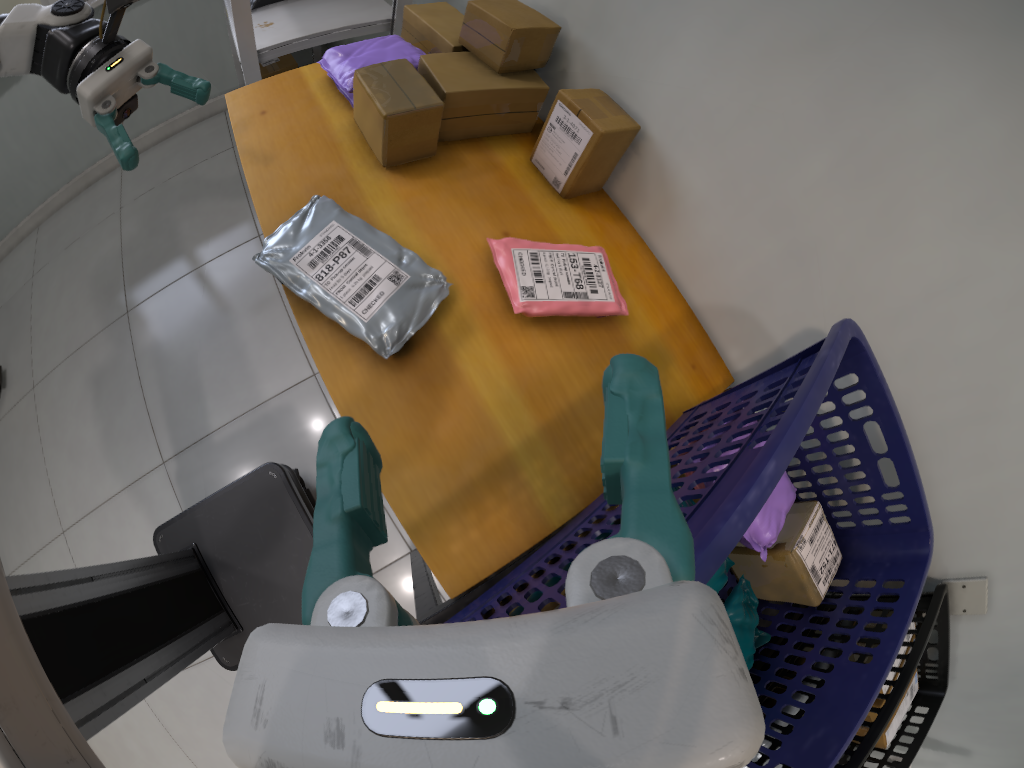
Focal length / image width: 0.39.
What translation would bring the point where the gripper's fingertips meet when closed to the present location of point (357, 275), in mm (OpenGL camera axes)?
(-167, 133, -299)

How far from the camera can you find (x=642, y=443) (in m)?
0.086

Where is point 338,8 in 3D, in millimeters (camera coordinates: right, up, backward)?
(-454, 984, -644)

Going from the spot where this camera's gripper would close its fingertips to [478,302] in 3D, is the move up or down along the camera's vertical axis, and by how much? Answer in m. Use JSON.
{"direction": "up", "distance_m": 0.110}

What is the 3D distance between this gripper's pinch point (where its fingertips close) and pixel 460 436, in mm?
321

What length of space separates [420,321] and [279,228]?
22.9 centimetres

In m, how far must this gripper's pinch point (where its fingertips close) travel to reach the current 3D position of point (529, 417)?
0.344

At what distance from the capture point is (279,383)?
1081mm

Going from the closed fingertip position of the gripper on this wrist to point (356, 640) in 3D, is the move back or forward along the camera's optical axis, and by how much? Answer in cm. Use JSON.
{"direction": "back", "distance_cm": 7.9}

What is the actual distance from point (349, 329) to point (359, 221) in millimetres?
144

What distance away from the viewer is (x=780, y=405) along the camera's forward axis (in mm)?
289

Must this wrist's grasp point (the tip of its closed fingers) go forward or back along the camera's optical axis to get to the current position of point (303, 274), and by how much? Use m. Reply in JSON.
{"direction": "forward", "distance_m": 0.283}

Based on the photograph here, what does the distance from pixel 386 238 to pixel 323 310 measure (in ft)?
0.381

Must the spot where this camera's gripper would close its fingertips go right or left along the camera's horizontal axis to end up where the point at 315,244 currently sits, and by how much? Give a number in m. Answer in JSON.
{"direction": "left", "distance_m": 0.225}

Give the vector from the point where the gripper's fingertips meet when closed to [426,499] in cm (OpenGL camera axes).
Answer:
(-8.2, -11.4, -28.5)

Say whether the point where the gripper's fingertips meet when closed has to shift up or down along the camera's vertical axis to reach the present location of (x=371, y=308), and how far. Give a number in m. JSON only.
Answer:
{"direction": "up", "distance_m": 0.092}

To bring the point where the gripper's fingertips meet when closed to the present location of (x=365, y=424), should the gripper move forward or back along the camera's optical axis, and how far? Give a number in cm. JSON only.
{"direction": "forward", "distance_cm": 29.0}

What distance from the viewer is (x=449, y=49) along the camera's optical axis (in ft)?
1.665

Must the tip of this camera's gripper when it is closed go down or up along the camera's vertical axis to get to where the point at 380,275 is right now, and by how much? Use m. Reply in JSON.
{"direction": "up", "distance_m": 0.133}

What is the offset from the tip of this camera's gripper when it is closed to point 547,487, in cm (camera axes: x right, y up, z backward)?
(4.9, -10.9, -32.3)
